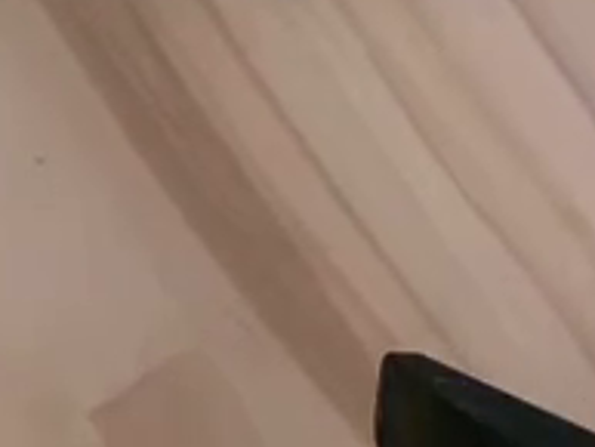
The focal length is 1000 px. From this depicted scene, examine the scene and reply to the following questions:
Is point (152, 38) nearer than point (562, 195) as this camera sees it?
Yes

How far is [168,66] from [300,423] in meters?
0.134

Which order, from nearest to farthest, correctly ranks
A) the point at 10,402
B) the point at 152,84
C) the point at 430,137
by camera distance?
the point at 10,402
the point at 152,84
the point at 430,137

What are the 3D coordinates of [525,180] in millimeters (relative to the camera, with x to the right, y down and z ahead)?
(78, -15, 387)

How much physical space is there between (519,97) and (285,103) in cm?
8.5

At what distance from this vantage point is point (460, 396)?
9.8cm

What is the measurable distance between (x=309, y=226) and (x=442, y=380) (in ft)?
0.865

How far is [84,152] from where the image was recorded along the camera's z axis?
34.8 cm

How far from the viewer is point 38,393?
33.6 centimetres

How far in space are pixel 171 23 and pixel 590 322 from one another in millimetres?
182

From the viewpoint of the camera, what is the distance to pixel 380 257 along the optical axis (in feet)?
1.216

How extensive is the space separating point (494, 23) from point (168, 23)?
0.390ft

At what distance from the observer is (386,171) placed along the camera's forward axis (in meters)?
0.374

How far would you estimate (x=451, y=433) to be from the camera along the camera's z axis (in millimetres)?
96

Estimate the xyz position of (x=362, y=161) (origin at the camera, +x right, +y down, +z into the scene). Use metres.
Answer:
(0.021, -0.022, 0.373)

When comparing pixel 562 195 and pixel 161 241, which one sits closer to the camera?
pixel 161 241

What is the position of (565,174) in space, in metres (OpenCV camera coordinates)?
(0.092, -0.018, 0.391)

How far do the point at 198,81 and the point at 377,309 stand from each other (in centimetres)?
10.2

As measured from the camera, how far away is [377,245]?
371 mm

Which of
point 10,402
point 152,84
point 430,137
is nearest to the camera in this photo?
point 10,402

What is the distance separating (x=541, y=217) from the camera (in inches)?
15.23

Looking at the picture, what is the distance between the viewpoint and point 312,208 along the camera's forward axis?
36.6cm
